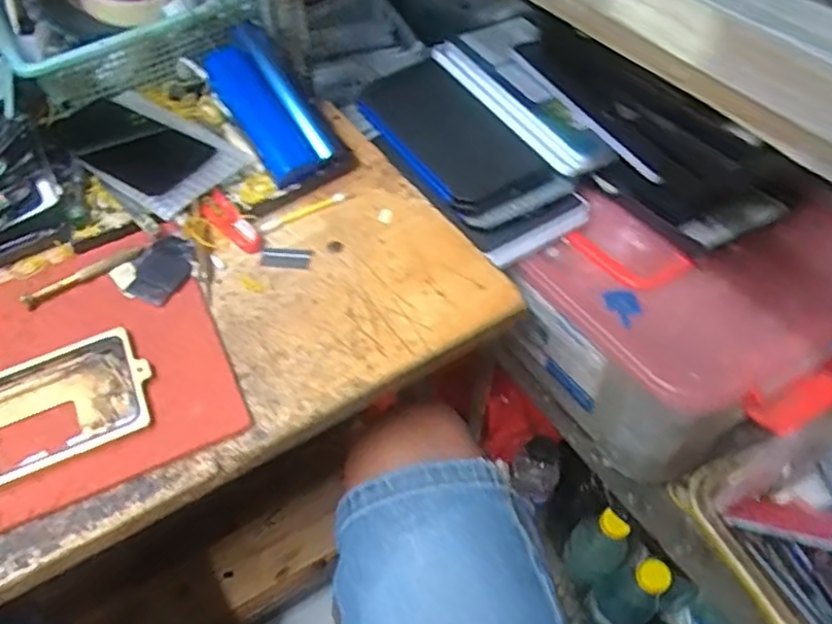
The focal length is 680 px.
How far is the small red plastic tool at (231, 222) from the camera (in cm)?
52.4
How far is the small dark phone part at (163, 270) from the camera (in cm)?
50.8
